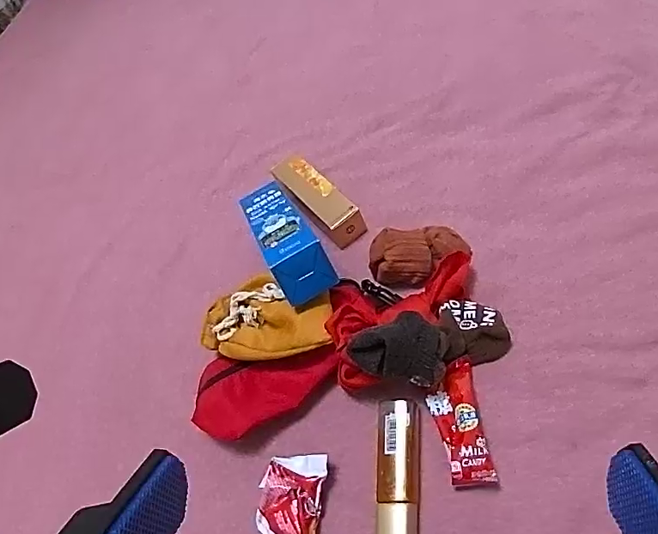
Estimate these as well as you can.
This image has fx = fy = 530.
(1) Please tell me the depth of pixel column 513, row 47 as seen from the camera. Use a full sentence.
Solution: The z-distance from the camera to pixel column 513, row 47 is 61.3cm.
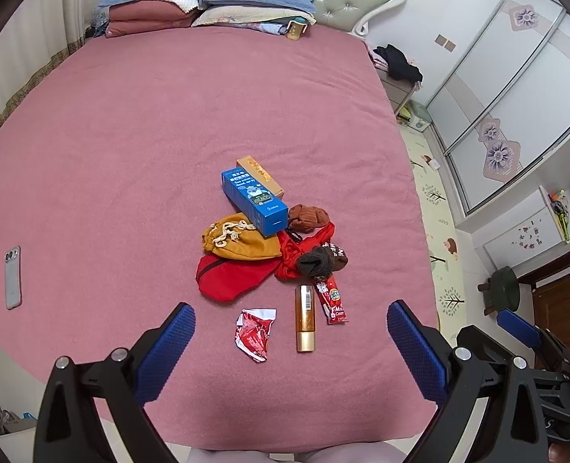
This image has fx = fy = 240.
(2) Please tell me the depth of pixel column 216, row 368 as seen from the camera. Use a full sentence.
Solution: The z-distance from the camera to pixel column 216, row 368 is 33.8cm.
